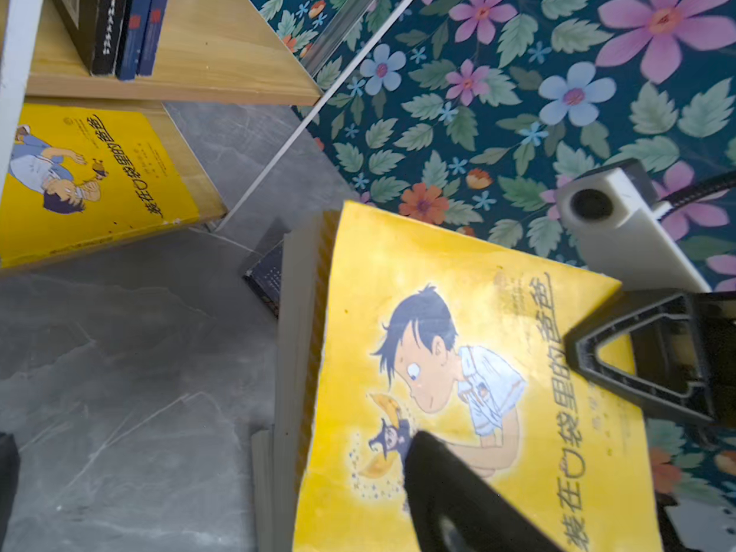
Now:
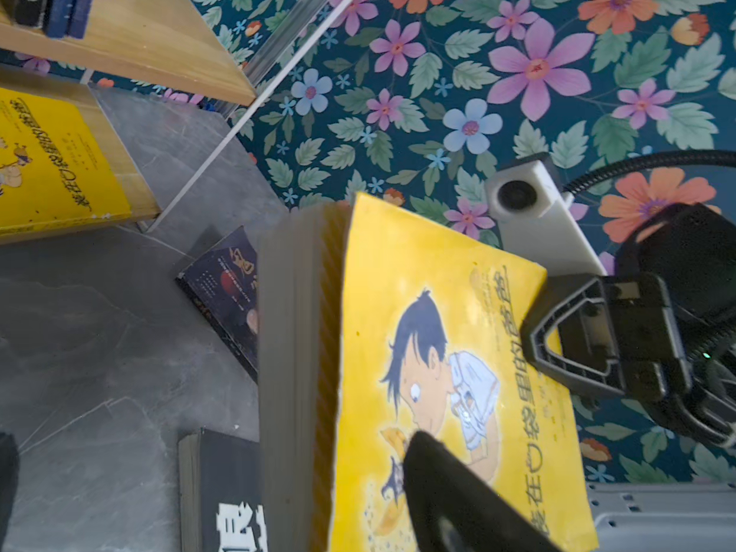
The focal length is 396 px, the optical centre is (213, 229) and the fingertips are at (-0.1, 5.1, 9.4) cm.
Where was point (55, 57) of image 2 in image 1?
[127, 95]
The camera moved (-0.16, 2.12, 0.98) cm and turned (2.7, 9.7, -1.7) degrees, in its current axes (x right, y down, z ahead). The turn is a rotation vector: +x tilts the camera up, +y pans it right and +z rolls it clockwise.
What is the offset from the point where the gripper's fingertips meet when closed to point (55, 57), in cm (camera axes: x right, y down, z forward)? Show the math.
Match in image 1: (127, 95)
Lens distortion: small
Corrected for the turn = (127, 95) rotated by (-2.7, -9.7, 1.7) degrees = (59, 106)
Shift in y = 106 - 57 = 49 px
Pixels from centre = 106 - 229 = -123 px
Depth = (focal length × move down - pixels from centre × move ahead) / shift = (396 × 2.12 - (-123) × 0.98) / 49 = (839.52 - (-120.54)) / 49 = 960.06 / 49 = 19.6 cm
Right of the camera ≈ -7.8 cm
Down from the camera ≈ -8.0 cm
From the fingertips = (right, down, depth) - fingertips = (-7.8, -8.0, 19.6) - (-0.1, 5.1, 9.4) = (-7.7, -13.1, 10.2) cm
Between the fingers? no
